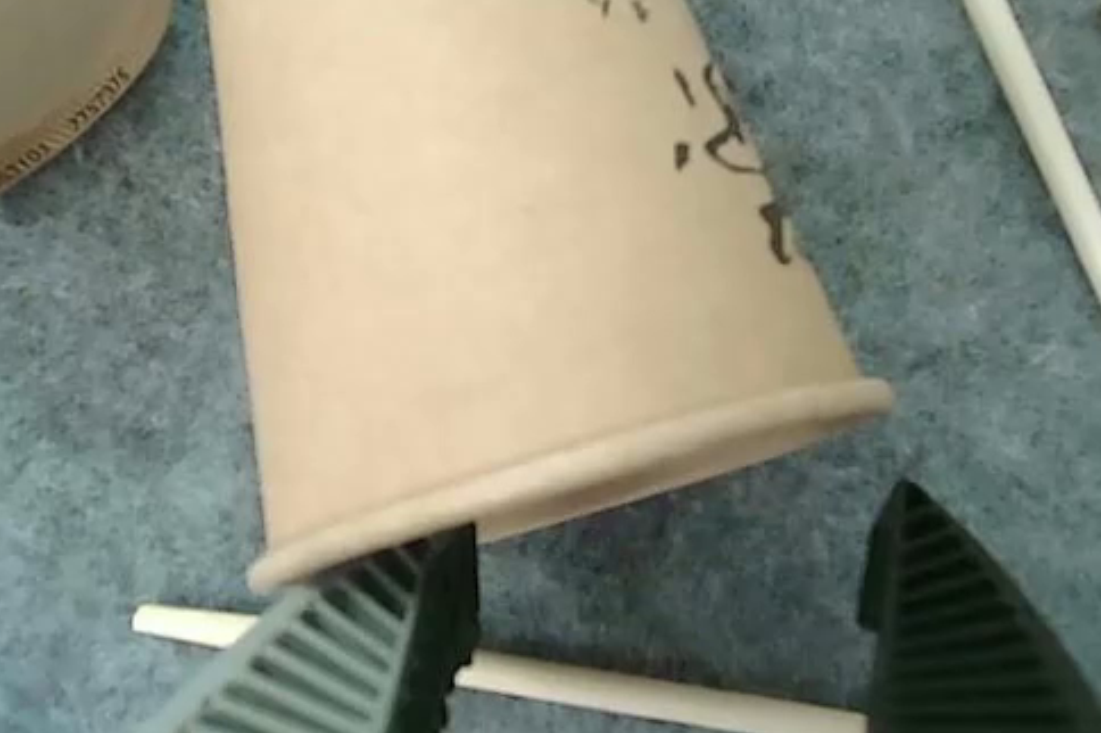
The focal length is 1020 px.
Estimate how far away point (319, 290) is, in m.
0.104
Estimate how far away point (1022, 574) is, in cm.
16.6
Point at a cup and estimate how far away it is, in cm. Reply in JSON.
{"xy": [490, 192], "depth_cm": 10.0}
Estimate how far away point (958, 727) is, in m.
0.087
